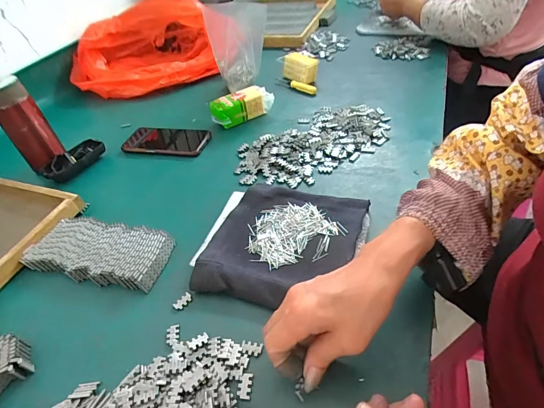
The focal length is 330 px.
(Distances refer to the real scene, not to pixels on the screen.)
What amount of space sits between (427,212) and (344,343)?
13.7 centimetres

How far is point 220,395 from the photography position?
29.6 cm

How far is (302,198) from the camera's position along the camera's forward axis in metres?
0.463

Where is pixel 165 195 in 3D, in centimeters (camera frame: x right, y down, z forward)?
(-17.9, -1.4, 55.7)

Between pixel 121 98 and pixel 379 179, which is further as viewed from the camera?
pixel 121 98

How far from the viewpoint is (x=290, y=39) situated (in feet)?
2.895

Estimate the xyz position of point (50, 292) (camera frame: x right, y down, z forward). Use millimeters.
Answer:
(-278, 111, 417)

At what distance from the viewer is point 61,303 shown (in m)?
0.402

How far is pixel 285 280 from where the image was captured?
0.368 m

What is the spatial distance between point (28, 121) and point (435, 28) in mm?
831

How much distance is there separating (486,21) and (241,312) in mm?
721

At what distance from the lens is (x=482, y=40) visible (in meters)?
0.673

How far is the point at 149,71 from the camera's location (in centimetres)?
81.7

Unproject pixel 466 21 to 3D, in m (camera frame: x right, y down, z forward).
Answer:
(0.394, -0.369, 0.670)

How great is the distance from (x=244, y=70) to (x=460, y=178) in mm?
540

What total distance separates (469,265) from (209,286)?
0.266 m

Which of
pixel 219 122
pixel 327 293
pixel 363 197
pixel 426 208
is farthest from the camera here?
pixel 219 122

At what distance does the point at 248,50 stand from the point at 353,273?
60.9 cm

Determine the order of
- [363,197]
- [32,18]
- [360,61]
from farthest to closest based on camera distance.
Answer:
[32,18], [360,61], [363,197]

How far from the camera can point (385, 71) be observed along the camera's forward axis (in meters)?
0.714

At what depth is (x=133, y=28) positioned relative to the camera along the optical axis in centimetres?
90.1

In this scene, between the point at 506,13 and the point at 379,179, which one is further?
the point at 506,13

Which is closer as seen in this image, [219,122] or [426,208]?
[426,208]
